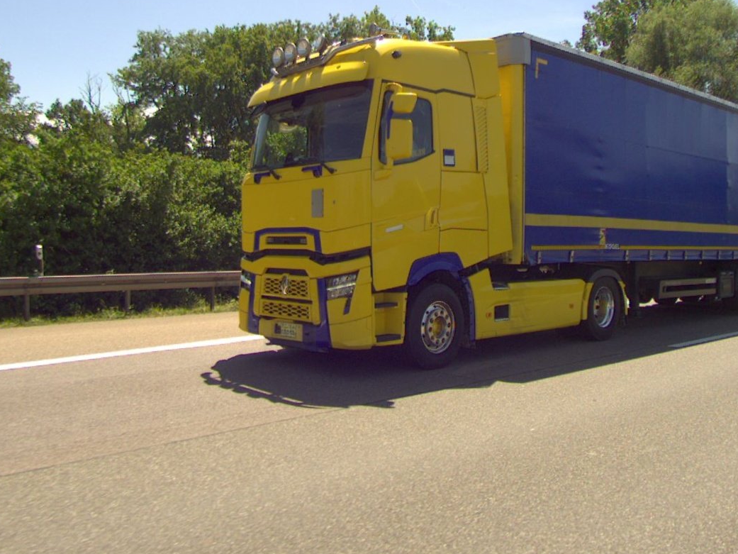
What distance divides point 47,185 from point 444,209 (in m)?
9.53

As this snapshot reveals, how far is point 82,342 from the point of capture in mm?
9922

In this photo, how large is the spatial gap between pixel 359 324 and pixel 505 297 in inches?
88.4

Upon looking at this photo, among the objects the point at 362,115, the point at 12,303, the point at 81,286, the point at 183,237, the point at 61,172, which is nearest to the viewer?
the point at 362,115

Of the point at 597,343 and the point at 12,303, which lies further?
the point at 12,303

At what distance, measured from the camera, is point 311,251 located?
28.5ft

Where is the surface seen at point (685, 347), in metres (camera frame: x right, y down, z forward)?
(4.36, 0.92, 10.20)

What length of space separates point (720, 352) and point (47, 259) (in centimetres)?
1267

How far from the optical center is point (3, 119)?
70.1m

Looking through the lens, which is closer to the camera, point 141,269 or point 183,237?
point 141,269

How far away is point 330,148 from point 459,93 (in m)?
2.41

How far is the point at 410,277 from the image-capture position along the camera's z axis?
8.06 meters

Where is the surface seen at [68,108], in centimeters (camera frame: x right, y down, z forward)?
(-3318, -1792, 7455)

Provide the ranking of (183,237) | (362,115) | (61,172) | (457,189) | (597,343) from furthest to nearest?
(183,237) → (61,172) → (597,343) → (362,115) → (457,189)

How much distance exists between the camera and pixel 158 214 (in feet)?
51.8

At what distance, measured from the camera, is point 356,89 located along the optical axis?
8.15 metres

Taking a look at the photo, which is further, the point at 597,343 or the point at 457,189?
the point at 597,343

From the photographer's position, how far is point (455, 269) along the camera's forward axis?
30.1 feet

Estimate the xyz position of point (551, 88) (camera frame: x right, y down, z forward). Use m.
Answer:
(2.48, -2.48, 9.71)

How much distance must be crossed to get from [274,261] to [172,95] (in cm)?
5804

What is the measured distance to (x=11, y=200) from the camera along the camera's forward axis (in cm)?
1329

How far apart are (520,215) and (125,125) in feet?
232

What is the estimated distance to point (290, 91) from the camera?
8957mm
